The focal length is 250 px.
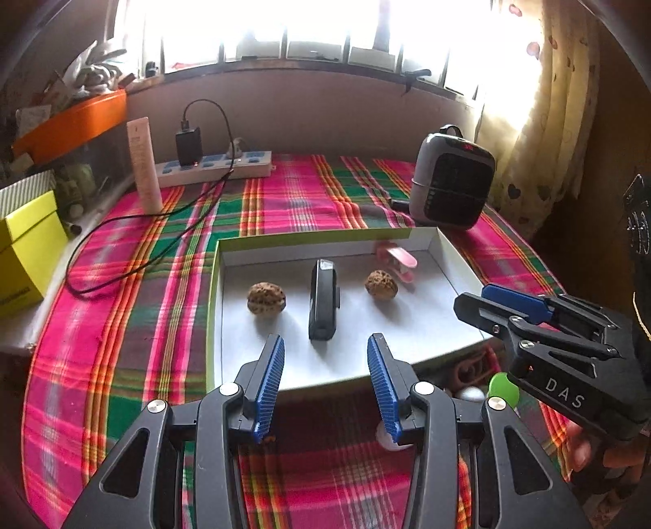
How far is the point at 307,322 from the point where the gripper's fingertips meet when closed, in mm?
78

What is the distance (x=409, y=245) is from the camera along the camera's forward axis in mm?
280

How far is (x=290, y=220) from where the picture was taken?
0.308 meters

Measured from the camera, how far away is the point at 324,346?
0.193 meters

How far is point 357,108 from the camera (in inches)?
19.22

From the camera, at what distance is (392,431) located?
6.9 centimetres

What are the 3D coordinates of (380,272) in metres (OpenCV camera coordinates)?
(0.050, -0.004, 0.225)

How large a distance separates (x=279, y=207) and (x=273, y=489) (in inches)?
12.49

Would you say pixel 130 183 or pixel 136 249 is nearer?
pixel 136 249

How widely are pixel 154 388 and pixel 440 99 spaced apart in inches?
31.38

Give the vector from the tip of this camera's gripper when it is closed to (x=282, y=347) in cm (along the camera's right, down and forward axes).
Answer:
(-2.1, 0.0, -1.3)

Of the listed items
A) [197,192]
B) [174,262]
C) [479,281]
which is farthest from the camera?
[197,192]

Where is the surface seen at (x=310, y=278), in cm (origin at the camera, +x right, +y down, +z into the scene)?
(-1.5, 0.1, 24.3)

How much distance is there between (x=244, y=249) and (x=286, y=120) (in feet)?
1.328

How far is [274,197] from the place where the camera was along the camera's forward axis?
34.9 centimetres

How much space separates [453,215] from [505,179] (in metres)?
0.528

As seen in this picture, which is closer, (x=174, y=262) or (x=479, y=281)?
(x=479, y=281)

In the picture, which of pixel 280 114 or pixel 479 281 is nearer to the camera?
pixel 479 281

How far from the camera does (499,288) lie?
0.495ft

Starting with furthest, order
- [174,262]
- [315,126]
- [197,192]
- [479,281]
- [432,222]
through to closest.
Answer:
1. [315,126]
2. [197,192]
3. [432,222]
4. [174,262]
5. [479,281]

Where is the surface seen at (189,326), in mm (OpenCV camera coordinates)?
(-117, 43, 191)

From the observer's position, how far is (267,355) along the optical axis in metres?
0.099

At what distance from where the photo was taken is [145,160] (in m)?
0.249

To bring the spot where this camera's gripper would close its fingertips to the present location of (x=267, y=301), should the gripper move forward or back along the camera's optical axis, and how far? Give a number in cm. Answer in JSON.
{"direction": "forward", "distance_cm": 6.0}

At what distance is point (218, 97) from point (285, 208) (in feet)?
1.147

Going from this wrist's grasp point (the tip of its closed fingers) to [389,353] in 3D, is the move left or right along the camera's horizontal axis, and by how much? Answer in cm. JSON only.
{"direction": "right", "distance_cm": 2.7}

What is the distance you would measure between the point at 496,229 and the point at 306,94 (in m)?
0.482
